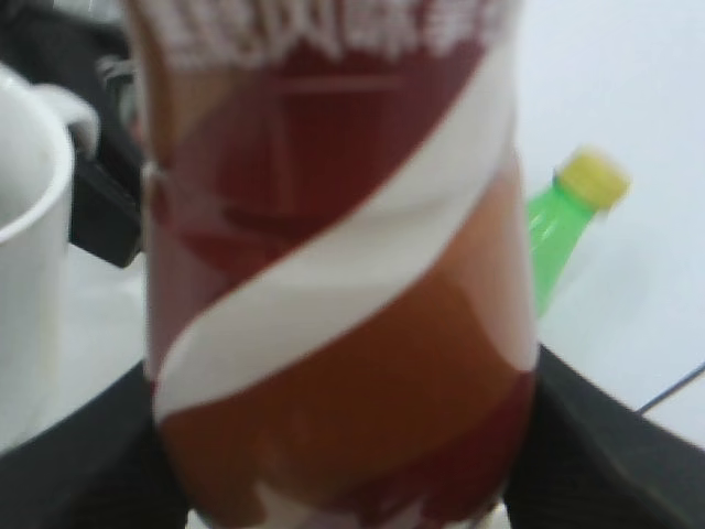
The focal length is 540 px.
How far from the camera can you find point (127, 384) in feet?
0.295

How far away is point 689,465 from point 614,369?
1.406ft

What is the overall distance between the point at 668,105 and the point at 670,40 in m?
0.052

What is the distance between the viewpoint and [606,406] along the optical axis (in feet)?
0.269

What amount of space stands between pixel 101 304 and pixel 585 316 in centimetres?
37.2

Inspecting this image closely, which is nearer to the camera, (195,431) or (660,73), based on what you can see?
(195,431)

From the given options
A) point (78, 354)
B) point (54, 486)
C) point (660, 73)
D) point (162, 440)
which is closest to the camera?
point (54, 486)

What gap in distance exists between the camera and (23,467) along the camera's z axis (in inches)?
2.68

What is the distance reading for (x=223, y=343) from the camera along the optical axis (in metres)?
0.068

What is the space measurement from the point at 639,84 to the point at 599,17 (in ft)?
0.213

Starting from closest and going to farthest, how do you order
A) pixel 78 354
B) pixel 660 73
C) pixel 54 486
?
pixel 54 486, pixel 78 354, pixel 660 73

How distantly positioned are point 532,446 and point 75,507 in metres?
0.067

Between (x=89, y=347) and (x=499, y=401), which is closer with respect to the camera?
(x=499, y=401)

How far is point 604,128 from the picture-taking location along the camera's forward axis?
1.494ft

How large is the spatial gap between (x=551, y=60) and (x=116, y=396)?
1.525ft

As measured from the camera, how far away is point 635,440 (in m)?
0.072

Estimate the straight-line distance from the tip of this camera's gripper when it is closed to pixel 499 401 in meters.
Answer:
0.049

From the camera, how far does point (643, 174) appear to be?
0.448 meters

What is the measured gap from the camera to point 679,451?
0.070 metres

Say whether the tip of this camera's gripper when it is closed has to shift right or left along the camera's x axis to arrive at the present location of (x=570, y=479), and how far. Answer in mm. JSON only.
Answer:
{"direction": "right", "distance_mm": 31}

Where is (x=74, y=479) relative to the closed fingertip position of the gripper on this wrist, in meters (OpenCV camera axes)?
(-0.032, 0.003, -0.056)

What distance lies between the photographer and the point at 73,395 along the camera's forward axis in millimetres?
310

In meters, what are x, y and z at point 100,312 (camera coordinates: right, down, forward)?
(-0.160, 0.043, 0.343)

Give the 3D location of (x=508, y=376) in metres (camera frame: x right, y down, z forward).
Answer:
(0.022, 0.019, 0.079)

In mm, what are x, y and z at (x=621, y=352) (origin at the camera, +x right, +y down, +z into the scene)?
(219, 89, 448)

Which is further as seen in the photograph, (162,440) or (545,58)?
(545,58)

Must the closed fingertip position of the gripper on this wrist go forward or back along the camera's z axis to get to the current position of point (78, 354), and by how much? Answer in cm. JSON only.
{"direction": "forward", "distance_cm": 19.9}
